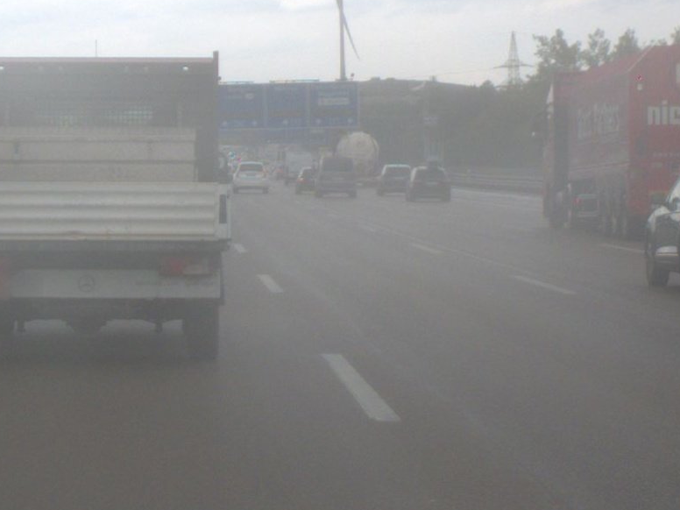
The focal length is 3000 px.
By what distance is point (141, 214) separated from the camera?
19860 millimetres

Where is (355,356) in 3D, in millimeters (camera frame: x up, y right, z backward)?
(-788, 118, -23690)

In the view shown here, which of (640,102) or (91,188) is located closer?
(91,188)

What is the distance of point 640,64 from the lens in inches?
2410

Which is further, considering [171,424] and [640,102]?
[640,102]

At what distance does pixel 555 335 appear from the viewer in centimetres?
2678

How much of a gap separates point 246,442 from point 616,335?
10.7m

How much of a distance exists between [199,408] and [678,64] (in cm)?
4247

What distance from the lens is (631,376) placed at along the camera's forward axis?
852 inches

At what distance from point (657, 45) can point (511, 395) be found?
41989mm

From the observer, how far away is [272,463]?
1524 centimetres

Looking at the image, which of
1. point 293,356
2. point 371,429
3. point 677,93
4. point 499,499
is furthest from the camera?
point 677,93

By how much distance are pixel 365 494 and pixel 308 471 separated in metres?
0.95

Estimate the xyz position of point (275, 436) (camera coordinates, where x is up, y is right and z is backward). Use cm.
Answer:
(-101, -36, -1683)

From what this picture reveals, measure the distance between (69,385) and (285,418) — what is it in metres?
2.64

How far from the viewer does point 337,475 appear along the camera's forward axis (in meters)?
14.8

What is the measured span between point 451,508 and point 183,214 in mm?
6974

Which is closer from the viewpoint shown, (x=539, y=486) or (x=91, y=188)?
(x=539, y=486)

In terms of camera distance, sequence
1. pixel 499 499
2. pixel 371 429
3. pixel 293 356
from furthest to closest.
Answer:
pixel 293 356, pixel 371 429, pixel 499 499

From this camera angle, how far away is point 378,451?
15959 mm

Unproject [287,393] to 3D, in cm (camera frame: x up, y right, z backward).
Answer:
(-91, -35, -1989)

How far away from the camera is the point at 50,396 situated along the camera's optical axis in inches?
768

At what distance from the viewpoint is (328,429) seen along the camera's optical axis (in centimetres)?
1742
